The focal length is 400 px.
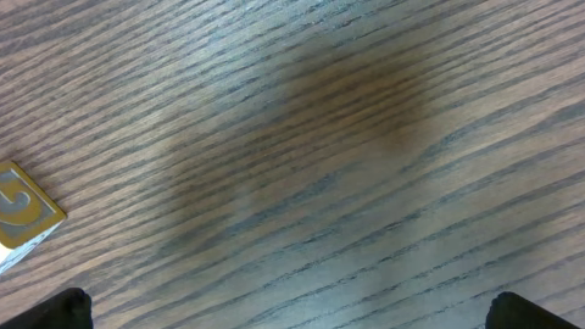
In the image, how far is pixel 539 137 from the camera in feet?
0.435

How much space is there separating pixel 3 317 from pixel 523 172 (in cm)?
21.5

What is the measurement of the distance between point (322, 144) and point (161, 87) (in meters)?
0.059

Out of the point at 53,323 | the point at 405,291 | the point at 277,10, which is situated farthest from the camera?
the point at 405,291

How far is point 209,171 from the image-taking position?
0.474 feet

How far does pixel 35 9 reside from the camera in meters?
0.135

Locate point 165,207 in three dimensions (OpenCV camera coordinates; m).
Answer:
(-0.048, 0.016, 0.149)

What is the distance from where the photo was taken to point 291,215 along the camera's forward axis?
0.146m

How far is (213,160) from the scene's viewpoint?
143mm

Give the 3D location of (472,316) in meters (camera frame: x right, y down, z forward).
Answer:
(0.070, 0.059, 0.151)

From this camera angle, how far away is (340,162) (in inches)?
5.52

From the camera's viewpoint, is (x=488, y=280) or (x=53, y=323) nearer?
(x=53, y=323)

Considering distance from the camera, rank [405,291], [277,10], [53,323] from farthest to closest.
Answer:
[405,291]
[277,10]
[53,323]

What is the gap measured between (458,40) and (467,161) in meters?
0.041

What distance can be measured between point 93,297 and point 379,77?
142mm

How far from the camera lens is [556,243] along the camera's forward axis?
14.1cm

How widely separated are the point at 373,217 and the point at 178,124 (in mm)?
78

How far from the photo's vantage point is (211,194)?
147 mm

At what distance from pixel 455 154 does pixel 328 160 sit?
44mm

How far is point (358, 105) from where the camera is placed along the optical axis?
0.135 meters

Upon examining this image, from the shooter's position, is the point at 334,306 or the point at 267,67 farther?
the point at 334,306

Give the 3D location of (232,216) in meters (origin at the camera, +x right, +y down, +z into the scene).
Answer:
(-0.022, 0.019, 0.148)

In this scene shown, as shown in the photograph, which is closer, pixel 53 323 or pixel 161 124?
pixel 53 323
